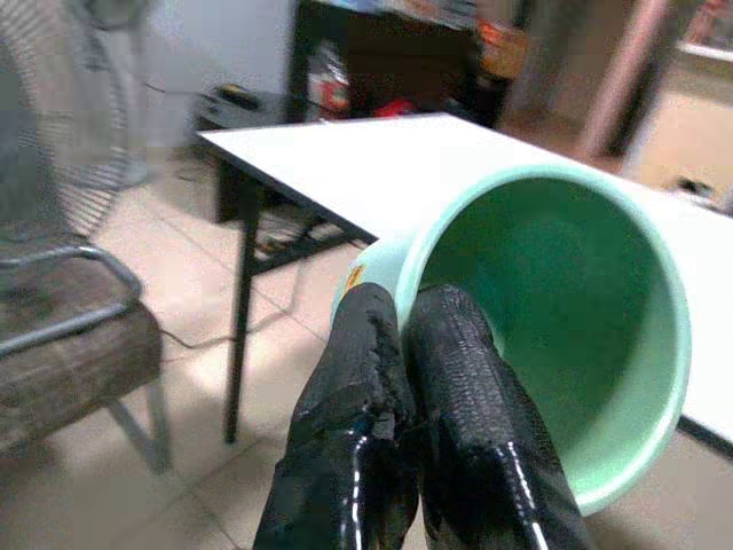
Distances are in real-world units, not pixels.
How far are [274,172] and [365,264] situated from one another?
50.6cm

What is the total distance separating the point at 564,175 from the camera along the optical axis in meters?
0.093

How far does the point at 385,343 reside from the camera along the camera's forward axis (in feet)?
0.219

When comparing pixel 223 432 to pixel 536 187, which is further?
pixel 223 432

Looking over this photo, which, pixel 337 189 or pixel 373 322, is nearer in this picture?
pixel 373 322

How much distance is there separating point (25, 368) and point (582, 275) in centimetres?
63.8

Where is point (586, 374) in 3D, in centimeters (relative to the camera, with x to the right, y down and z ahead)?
(5.6, 2.7, 11.7)

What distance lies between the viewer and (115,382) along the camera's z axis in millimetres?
634

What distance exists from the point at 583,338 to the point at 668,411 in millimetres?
30

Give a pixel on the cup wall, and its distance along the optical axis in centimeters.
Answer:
[573, 332], 12.6 centimeters

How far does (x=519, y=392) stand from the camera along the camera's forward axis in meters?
0.061

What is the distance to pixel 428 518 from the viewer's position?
66mm

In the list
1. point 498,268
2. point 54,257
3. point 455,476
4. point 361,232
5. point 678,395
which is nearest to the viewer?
point 455,476

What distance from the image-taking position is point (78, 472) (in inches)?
32.34

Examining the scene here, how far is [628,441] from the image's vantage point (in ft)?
0.320

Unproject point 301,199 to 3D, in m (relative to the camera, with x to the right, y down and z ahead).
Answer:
(-0.077, -0.082, 0.550)

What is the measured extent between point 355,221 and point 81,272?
1.533 ft

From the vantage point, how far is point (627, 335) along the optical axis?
0.360 feet
